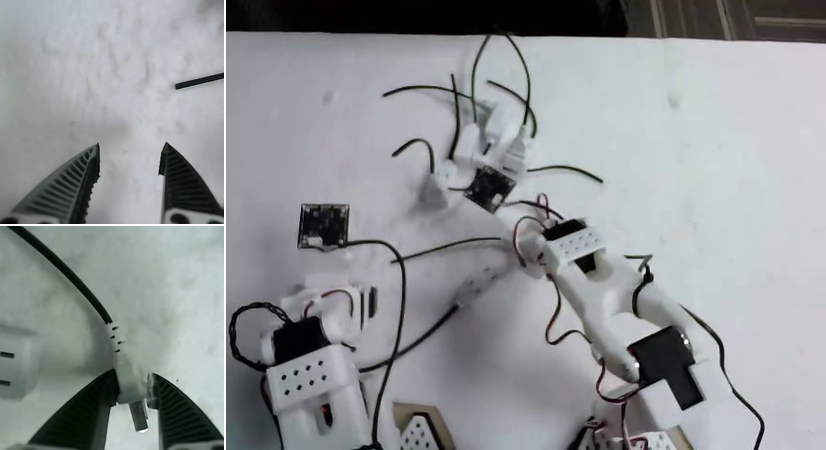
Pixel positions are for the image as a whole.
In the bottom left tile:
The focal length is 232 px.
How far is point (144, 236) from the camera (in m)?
0.12
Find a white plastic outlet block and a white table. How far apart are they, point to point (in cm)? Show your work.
White plastic outlet block: pixel (4, 360), depth ~ 10.7 cm
White table: pixel (221, 303), depth ~ 13.0 cm
Difference across the image ~ 11.2 cm
Depth difference = 13.0 - 10.7 = 2.3 cm
Straight-line distance = sqrt(difference across the image**2 + depth difference**2) = sqrt(11.2**2 + 2.3**2) = 11.4 cm
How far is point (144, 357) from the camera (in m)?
0.13
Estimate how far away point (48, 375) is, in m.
0.12
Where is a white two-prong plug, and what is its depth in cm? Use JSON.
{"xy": [123, 367], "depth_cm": 11.4}
